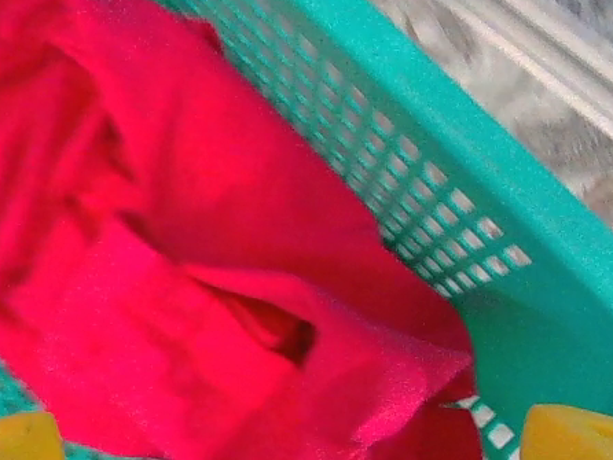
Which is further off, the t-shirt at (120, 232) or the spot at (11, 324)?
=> the spot at (11, 324)
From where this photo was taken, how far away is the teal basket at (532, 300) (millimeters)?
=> That's 153mm.
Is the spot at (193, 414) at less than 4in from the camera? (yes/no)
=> No
